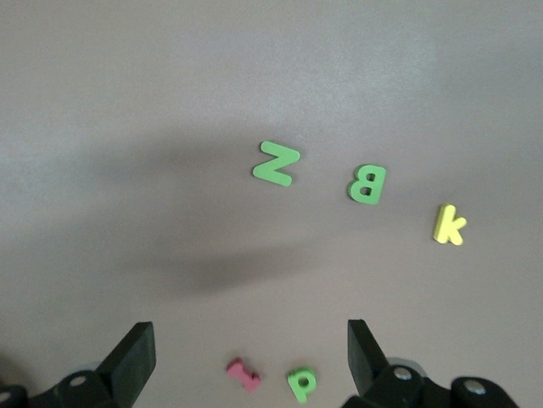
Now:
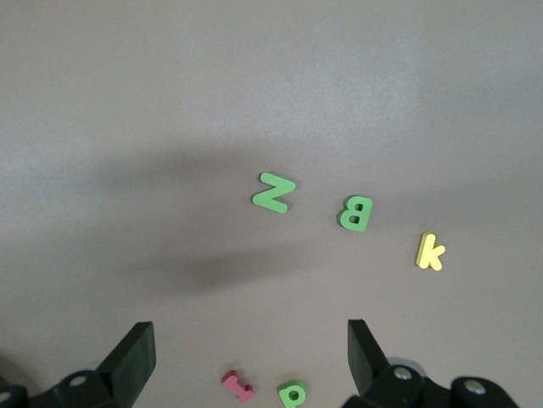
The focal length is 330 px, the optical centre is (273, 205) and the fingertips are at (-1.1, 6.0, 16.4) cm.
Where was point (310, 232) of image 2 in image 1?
[318, 207]
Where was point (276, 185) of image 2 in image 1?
[278, 155]
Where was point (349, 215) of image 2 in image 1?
[359, 186]
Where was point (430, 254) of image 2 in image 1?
[449, 227]
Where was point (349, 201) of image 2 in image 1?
[359, 171]
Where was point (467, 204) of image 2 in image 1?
[490, 171]
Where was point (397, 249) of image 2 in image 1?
[413, 223]
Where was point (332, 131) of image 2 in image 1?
[339, 93]
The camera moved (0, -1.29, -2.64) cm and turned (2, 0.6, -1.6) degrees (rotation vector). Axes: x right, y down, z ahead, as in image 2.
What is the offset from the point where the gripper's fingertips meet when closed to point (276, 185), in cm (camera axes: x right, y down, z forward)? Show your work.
Match in image 1: (278, 155)
Lens distortion: small
Corrected for the turn = (278, 155) rotated by (-2, -0.6, 1.6) degrees = (276, 167)
Disparity in y = 167 − 185 = -18 px
Pixels from centre = 167 − 205 = -38 px
Depth = (focal length × move down − pixels from centre × move ahead) ÷ disparity = (330 × (-1.29) − (-38) × (-2.64)) ÷ (-18) = (-425.7 − 100.32) ÷ (-18) = -526.02 ÷ (-18) = 29.2 cm
Right of the camera = (x − centre x) × depth ÷ focal length = (276 − 273) × 29.2 ÷ 330 = 0.3 cm
Down from the camera = (y − centre y) × depth ÷ focal length = (185 − 205) × 29.2 ÷ 330 = -1.8 cm
From the fingertips = (right, down, depth) − fingertips = (0.3, -1.8, 29.2) − (-1.1, 6.0, 16.4) = (1.4, -7.8, 12.8) cm
Between the fingers? no
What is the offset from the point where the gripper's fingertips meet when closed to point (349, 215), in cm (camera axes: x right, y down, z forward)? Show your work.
Match in image 1: (359, 186)
Lens distortion: small
Corrected for the turn = (359, 186) rotated by (-2, -0.6, 1.6) degrees = (356, 200)
Disparity in y = 200 − 215 = -15 px
Pixels from centre = 200 − 205 = -5 px
Depth = (focal length × move down − pixels from centre × move ahead) ÷ disparity = (330 × (-1.29) − (-5) × (-2.64)) ÷ (-15) = (-425.7 − 13.2) ÷ (-15) = -438.9 ÷ (-15) = 29.3 cm
Right of the camera = (x − centre x) × depth ÷ focal length = (349 − 273) × 29.3 ÷ 330 = 6.7 cm
Down from the camera = (y − centre y) × depth ÷ focal length = (215 − 205) × 29.3 ÷ 330 = 0.9 cm
From the fingertips = (right, down, depth) − fingertips = (6.7, 0.9, 29.3) − (-1.1, 6.0, 16.4) = (7.8, -5.1, 12.9) cm
Between the fingers? no
